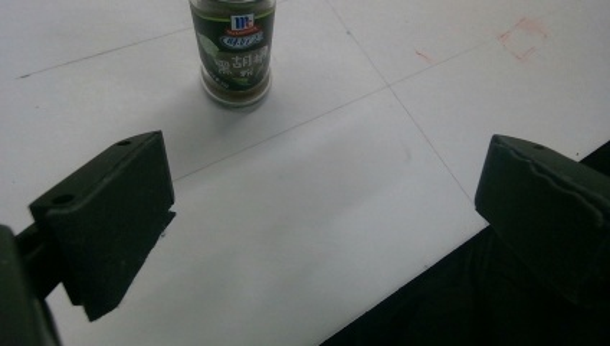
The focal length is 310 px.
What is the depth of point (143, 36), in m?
0.194
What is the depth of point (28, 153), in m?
0.158
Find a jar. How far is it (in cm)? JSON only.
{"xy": [233, 22], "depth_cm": 12.9}
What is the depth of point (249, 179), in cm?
17.3
